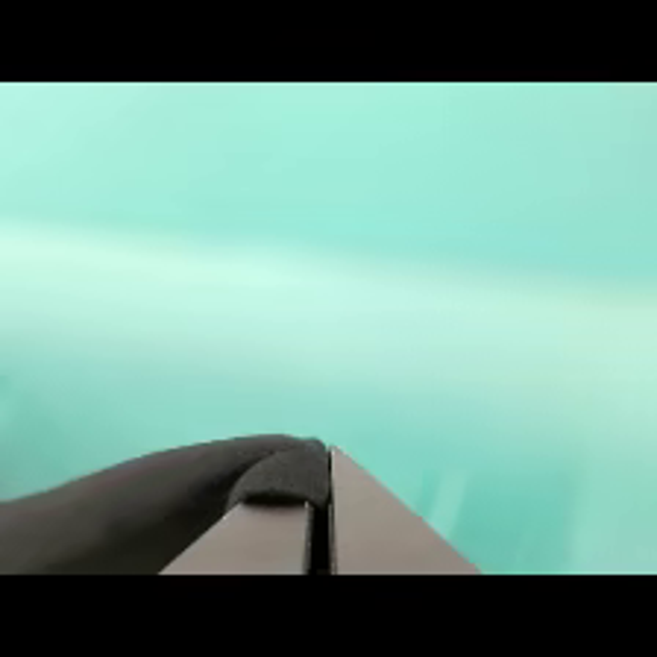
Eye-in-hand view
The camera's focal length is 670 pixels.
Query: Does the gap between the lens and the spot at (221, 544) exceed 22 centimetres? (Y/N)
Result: N.
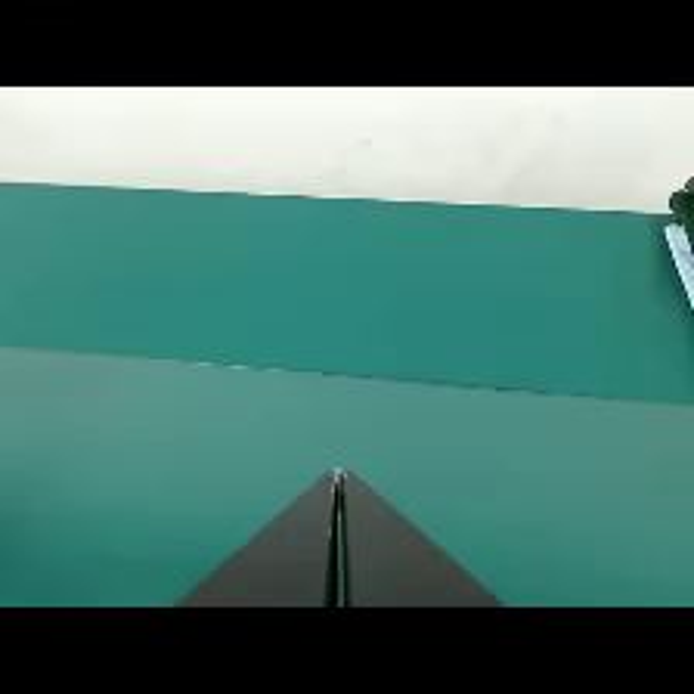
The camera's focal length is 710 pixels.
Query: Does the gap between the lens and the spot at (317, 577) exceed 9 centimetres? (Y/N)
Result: Y.
